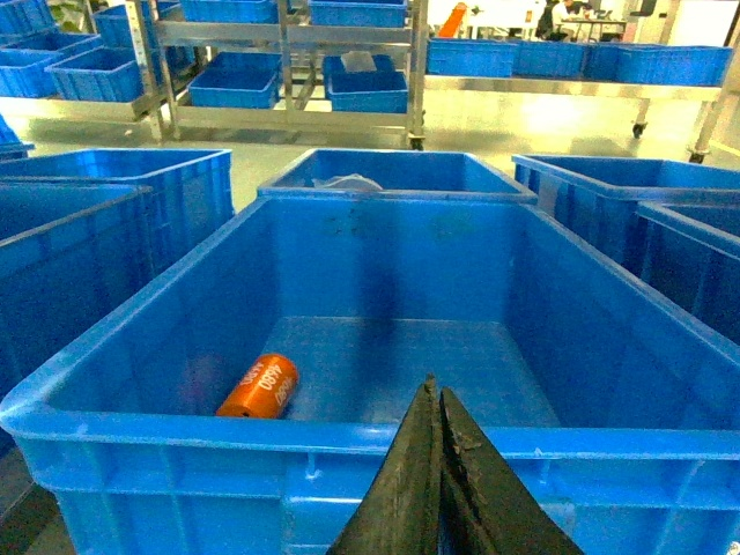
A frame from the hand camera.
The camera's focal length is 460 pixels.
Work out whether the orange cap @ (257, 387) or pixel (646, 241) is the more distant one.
pixel (646, 241)
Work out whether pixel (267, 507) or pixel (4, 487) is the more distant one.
pixel (4, 487)
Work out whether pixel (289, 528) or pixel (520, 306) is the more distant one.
pixel (520, 306)
